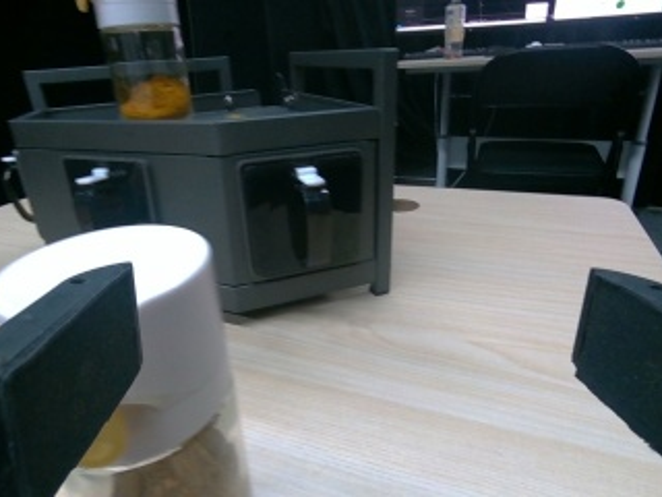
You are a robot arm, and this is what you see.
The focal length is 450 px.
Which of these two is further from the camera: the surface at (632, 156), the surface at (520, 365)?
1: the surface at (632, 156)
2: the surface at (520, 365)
1

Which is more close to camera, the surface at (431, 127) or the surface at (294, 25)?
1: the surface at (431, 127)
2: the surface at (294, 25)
2

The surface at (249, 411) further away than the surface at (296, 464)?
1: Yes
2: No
1

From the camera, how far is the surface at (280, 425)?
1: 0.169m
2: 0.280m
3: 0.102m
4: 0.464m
2

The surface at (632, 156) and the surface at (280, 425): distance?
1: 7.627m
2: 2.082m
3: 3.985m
2

